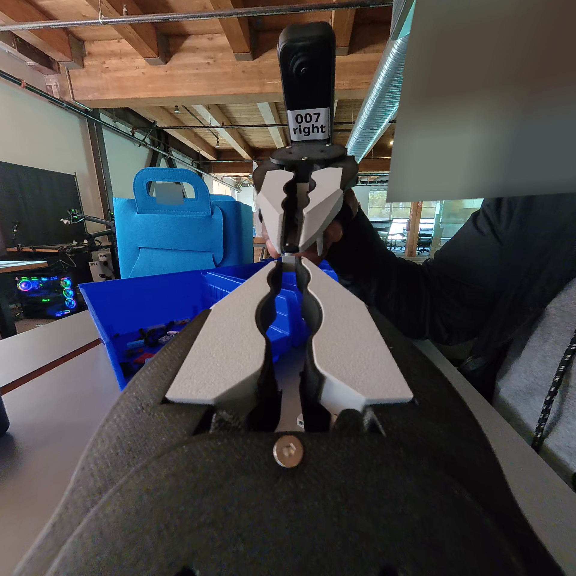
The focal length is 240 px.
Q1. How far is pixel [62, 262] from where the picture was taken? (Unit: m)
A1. around 2.715 meters

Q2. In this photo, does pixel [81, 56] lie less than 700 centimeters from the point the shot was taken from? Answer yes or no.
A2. yes

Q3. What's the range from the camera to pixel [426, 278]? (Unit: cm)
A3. around 37.7 centimeters

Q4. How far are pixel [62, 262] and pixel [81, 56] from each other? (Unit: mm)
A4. around 3037 millimeters

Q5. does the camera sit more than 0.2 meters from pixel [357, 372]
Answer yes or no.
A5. no

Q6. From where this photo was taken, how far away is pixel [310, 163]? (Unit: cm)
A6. around 21.5 centimeters

